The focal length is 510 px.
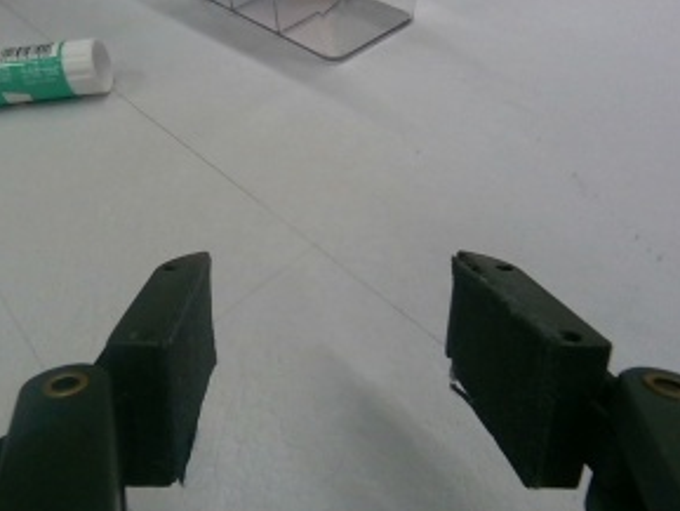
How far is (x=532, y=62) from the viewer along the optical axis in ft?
0.79

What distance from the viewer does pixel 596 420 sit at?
7.3 centimetres

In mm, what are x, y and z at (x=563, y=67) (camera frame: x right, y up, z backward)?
(98, 83, -238)

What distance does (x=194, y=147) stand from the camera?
8.41 inches

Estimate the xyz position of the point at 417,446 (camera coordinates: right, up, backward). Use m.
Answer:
(0.020, -0.049, -0.134)

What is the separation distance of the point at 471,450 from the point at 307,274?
0.236 feet

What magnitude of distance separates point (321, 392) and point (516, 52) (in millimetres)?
187

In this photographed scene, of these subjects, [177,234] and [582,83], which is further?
[582,83]

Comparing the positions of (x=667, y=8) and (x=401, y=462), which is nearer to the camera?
(x=401, y=462)

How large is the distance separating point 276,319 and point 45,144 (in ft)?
0.48

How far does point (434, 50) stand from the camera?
9.89 inches

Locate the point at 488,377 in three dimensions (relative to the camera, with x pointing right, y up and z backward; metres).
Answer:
(0.025, -0.021, -0.089)

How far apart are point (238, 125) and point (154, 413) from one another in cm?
17.3

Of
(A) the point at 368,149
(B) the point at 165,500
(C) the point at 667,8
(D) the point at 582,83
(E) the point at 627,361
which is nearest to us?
(B) the point at 165,500

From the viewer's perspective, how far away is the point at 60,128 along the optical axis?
0.23 m

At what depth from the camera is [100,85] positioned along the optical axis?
0.768ft

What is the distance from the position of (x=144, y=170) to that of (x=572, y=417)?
183mm

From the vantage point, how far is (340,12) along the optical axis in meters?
0.28

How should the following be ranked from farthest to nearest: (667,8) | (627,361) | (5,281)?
(667,8) → (5,281) → (627,361)

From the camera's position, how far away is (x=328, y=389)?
144 mm

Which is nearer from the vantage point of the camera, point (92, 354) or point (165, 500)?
point (165, 500)

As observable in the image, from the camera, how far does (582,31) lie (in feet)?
0.84
